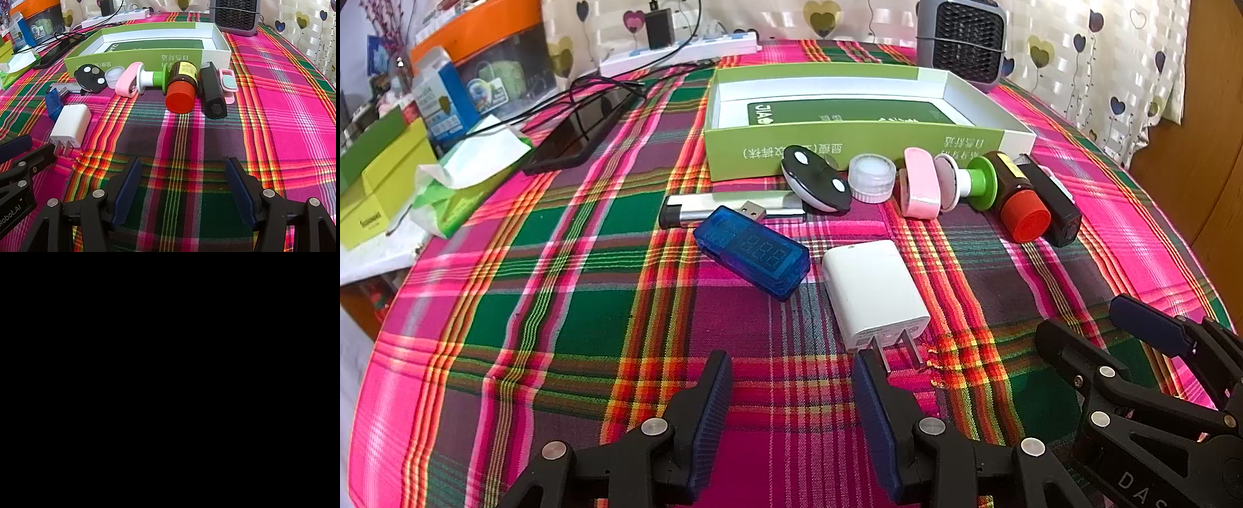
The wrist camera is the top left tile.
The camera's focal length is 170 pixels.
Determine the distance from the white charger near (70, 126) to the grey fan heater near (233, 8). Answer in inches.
Estimated: 14.6 inches.
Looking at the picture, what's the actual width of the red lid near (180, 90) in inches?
1.0 inches, roughly.
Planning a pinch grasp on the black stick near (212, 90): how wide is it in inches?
It's about 0.8 inches across.
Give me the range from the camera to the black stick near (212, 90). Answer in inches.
Roughly 5.9 inches.
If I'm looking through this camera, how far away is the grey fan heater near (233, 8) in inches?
About 11.8 inches from the camera.
